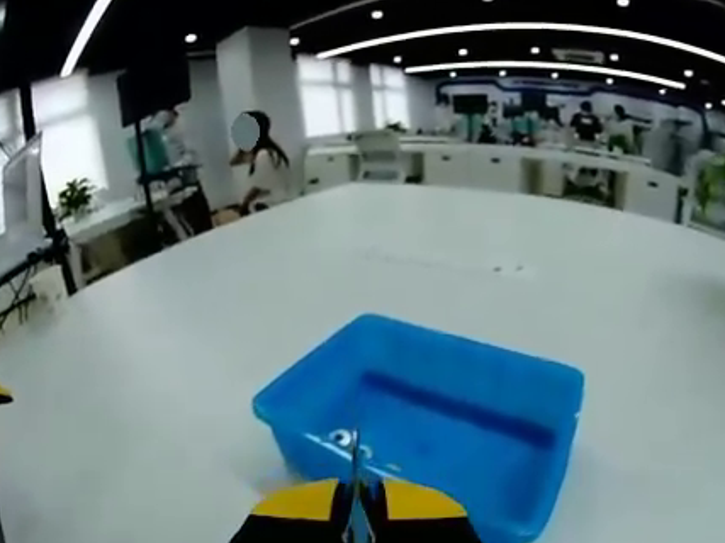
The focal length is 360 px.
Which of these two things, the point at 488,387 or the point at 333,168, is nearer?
the point at 488,387

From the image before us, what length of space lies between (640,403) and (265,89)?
4438 mm

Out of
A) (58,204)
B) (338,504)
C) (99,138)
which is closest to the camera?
(338,504)

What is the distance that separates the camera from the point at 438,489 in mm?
175

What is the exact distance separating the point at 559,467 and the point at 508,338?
0.19 metres

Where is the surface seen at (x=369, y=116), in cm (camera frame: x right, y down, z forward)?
(12.2, -264.4, 570.3)

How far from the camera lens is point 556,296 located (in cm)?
37.7

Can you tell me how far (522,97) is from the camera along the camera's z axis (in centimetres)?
480.9

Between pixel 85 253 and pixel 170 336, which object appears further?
pixel 85 253

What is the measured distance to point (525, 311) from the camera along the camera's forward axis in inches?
13.88

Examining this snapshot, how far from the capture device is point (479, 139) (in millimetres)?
5107

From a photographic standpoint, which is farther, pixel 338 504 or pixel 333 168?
pixel 333 168

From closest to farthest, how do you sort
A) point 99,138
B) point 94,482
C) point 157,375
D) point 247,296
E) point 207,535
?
point 207,535, point 94,482, point 157,375, point 247,296, point 99,138

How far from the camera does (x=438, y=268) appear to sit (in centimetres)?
47.0

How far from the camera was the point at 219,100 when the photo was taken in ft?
14.20

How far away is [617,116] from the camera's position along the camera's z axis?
3.93 m

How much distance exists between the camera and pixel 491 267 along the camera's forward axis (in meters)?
0.46

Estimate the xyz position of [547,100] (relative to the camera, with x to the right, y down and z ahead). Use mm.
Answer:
(2864, -2733, 4631)

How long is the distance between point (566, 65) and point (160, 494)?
6.15 meters

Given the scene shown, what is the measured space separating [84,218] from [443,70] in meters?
5.71

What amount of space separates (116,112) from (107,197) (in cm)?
107.3

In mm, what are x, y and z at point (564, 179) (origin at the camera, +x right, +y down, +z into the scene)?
(2389, -1152, 3704)

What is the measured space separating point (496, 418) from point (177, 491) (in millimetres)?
220
